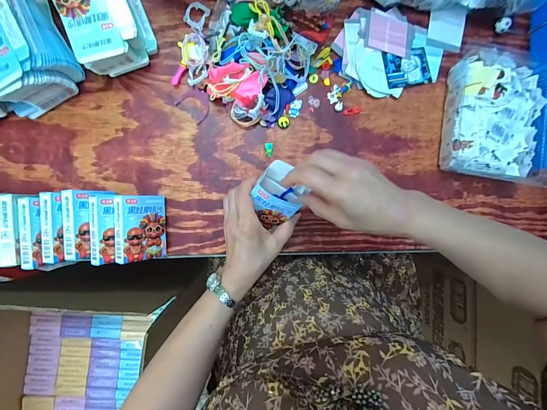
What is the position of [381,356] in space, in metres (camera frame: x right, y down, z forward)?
(0.090, 0.126, 0.236)

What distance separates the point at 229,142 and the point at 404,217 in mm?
290

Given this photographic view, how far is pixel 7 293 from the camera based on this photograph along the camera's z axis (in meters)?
0.460

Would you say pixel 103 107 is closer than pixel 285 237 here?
No

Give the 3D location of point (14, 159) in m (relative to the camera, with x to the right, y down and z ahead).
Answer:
(-0.388, -0.068, 0.415)

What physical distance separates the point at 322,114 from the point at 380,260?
0.900 feet

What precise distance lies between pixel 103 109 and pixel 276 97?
0.270 meters

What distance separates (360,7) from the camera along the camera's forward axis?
48.6cm

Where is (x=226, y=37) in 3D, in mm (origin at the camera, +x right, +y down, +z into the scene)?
(-73, -256, 429)

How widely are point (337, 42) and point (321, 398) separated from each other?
501 millimetres

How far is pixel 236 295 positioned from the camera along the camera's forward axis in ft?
1.156

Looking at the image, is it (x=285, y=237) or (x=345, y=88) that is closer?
(x=285, y=237)

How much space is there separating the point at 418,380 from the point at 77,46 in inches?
20.95

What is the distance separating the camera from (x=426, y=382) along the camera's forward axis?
0.214m

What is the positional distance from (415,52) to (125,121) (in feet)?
1.653

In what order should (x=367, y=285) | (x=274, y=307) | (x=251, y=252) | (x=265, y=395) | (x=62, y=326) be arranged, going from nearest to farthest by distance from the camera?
(x=265, y=395), (x=251, y=252), (x=274, y=307), (x=367, y=285), (x=62, y=326)

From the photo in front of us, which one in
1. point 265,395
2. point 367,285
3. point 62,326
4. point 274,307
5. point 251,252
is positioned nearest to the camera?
point 265,395

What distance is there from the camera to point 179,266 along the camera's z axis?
25.30 inches

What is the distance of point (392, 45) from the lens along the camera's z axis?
483mm

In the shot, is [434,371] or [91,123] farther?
[91,123]

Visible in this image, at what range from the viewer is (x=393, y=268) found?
50.3cm

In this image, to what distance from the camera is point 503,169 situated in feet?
1.516

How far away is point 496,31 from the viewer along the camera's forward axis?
0.525 meters
